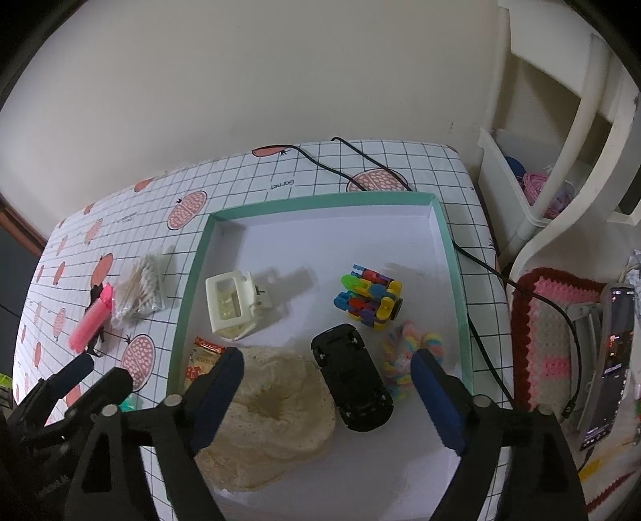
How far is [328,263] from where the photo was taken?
0.716 feet

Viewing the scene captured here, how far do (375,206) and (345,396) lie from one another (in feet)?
0.547

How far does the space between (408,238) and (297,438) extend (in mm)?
188

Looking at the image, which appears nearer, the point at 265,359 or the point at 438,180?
the point at 265,359

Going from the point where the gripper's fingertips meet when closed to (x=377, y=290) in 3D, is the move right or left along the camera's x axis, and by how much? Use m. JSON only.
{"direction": "right", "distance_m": 0.033}

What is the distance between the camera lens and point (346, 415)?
0.141m

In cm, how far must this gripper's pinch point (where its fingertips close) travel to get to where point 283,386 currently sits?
5.0

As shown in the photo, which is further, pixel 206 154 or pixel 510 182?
pixel 206 154

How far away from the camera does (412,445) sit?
14.5 centimetres

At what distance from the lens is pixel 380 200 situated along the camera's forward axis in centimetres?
21.6

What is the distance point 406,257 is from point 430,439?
6.03 inches

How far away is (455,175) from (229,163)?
32.0 cm

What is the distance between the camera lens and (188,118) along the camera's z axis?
0.332m

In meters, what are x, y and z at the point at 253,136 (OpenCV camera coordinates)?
(-0.132, -0.270, 0.382)

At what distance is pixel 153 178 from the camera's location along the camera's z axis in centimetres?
36.8

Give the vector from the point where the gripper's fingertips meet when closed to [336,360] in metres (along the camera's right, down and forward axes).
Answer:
(0.006, 0.015, 0.028)

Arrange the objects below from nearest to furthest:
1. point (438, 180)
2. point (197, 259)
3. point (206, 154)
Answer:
point (197, 259) → point (438, 180) → point (206, 154)

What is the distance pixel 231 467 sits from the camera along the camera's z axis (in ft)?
0.390

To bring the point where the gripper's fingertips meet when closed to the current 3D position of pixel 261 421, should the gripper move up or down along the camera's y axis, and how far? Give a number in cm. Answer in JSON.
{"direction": "down", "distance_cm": 4.4}

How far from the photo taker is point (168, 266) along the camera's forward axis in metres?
0.256

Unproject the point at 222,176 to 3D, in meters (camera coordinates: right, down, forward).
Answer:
(-0.150, -0.156, 0.315)

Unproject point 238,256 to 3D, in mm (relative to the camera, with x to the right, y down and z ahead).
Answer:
(-87, -27, 238)

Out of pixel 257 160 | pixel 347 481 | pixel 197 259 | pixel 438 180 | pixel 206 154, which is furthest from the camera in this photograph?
pixel 206 154

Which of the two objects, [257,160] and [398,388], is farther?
[257,160]

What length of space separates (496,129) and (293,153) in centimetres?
34.6

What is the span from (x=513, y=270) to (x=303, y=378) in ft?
0.675

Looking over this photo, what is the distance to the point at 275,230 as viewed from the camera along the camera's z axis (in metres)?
0.244
